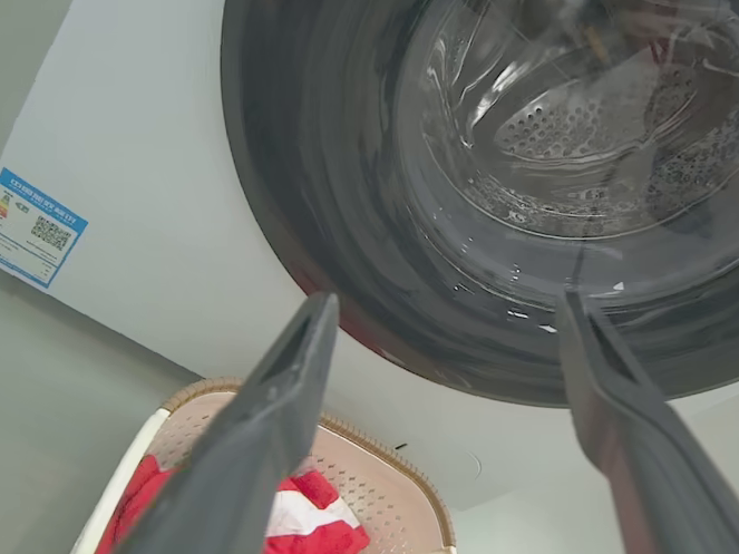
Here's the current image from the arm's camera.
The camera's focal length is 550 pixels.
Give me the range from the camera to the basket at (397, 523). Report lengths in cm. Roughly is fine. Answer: 53 cm
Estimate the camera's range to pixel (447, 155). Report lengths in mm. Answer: 392 mm
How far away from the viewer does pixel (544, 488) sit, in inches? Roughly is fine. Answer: 37 in
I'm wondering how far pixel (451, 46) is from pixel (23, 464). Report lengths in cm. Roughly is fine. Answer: 47 cm
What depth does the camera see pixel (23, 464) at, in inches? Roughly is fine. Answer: 19 in
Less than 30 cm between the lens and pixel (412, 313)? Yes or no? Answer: no
